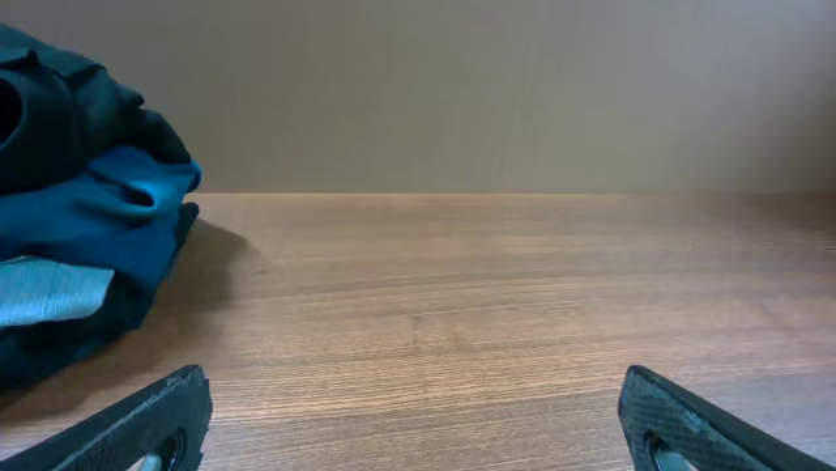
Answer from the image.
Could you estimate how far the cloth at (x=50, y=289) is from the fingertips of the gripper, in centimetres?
29.5 centimetres

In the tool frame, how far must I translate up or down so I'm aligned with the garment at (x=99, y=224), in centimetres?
down: 5.2 centimetres

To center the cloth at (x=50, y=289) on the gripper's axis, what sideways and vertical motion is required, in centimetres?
left: 23.8 centimetres and down: 7.8 centimetres

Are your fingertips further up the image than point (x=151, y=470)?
yes

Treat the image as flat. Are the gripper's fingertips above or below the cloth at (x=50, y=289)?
below

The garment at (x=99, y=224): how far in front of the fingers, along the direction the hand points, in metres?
0.202 metres

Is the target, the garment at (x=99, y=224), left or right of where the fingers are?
left

